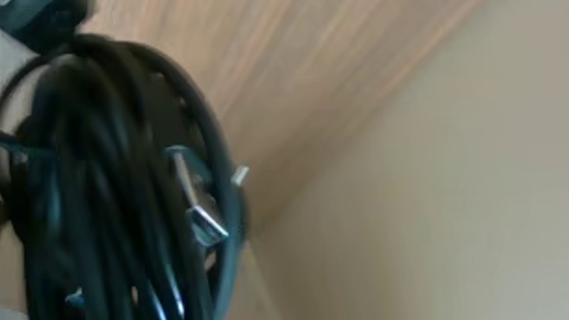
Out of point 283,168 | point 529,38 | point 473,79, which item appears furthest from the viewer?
point 283,168

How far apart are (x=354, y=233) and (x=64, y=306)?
0.769m

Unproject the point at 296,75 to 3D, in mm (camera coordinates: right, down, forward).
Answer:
(9, -74, 545)

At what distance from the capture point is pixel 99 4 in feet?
1.090

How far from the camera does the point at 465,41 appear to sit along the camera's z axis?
62.5cm

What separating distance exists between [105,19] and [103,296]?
278 millimetres

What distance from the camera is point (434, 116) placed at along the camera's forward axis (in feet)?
2.245

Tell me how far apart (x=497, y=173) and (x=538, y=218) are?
5.9 centimetres

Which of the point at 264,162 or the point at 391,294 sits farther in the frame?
the point at 391,294

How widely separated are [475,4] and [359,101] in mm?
155

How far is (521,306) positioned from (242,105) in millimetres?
359

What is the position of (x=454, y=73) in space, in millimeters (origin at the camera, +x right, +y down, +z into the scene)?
(170, -87, 649)

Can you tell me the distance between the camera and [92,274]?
10.1cm

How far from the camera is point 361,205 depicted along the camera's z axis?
83.1cm

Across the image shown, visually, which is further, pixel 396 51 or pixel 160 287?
pixel 396 51

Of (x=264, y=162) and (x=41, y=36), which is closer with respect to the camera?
(x=41, y=36)

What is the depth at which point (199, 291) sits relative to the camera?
0.099 metres

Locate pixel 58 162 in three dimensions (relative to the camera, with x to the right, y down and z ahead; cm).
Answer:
(-4.2, 0.0, 10.9)

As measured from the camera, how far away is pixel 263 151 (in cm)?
69.4

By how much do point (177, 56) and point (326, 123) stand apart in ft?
1.014

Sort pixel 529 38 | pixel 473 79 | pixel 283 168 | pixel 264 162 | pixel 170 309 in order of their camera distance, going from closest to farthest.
pixel 170 309 → pixel 529 38 → pixel 473 79 → pixel 264 162 → pixel 283 168

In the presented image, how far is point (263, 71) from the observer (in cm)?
50.5

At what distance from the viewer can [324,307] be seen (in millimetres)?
982
